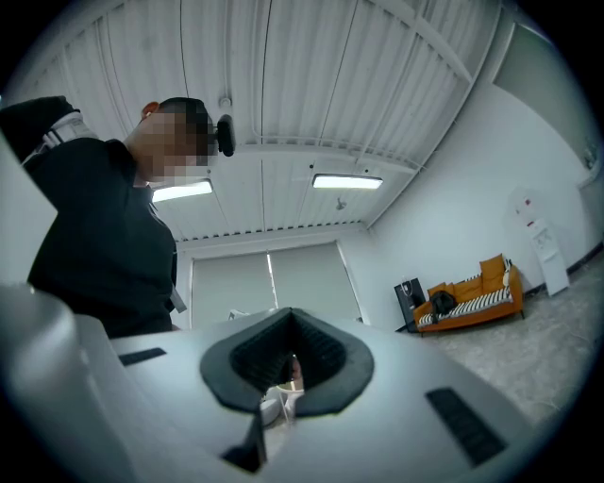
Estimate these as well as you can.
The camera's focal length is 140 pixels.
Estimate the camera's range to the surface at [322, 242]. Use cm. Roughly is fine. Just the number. 355
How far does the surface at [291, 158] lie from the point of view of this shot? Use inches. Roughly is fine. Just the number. 64
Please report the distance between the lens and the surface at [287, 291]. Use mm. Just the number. 2955
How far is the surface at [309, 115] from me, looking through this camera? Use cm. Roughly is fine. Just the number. 133
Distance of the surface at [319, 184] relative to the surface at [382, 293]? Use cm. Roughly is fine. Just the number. 299
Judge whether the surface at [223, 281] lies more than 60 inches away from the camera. yes
